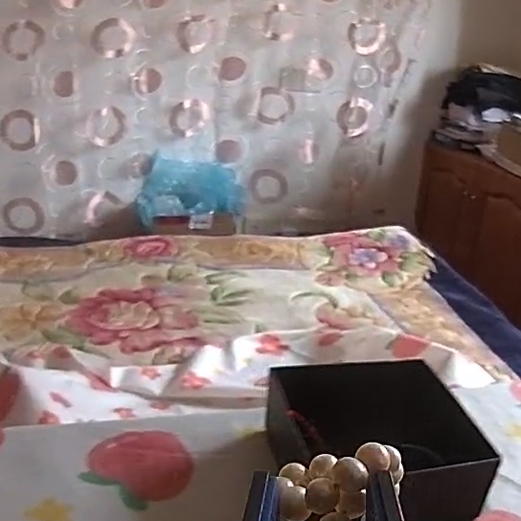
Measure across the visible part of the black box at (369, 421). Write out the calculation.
Physical size ≈ 17.4 cm
Edge pixels: (270, 377), (494, 478)
Apparent size = sqrt((494 - 270)^2 + (478 - 377)^2) = 246 px
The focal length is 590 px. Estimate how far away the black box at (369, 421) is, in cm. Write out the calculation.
Depth = focal length * physical size / apparent size = 590 * 17.4 / 246 = 41.7 cm
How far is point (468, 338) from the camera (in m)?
1.250
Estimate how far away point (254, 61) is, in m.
1.965
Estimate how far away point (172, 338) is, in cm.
110.3
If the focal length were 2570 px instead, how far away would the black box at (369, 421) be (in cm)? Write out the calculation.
Depth = focal length * physical size / apparent size = 2570 * 17.4 / 246 = 181.8 cm
